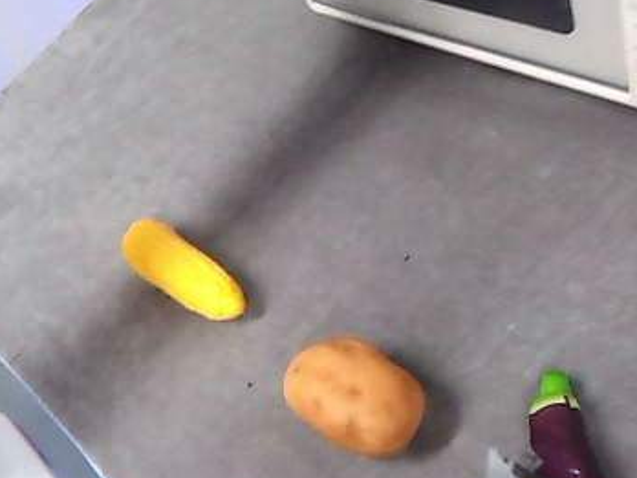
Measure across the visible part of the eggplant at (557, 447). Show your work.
True size ≈ 2.8 cm
Edge pixels: (538, 454), (588, 437)
Size in pixels = √((588 − 538)² + (454 − 437)²) = 53 px
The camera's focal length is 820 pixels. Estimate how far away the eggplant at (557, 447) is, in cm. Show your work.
Depth = focal length × true size / size in pixels = 820 × 2.8 / 53 = 43.3 cm
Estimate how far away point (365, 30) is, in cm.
71.0
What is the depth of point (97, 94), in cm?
83.5
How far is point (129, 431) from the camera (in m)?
0.600
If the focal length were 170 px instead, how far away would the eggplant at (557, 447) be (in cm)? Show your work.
Depth = focal length × true size / size in pixels = 170 × 2.8 / 53 = 9.0 cm
